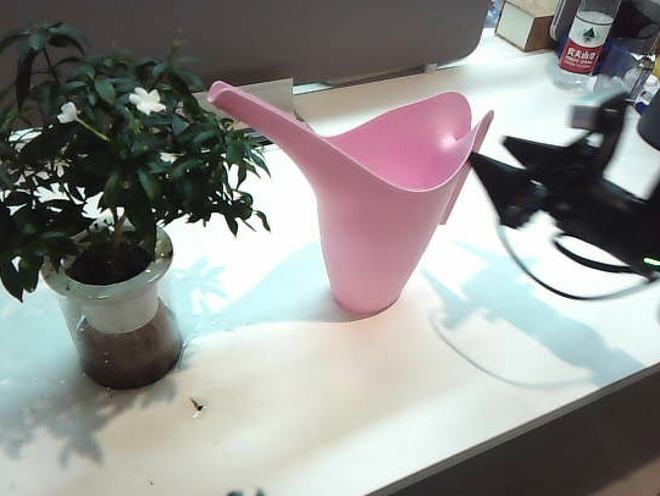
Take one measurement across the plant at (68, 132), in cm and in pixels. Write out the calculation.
Physical span ≈ 19.1 cm
Edges: (48, 24), (93, 259)
Apparent span = sqrt((93 - 48)^2 + (259 - 24)^2) = 239 px
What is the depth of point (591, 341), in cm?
63.0
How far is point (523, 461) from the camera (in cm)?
135.6
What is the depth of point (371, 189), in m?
0.475
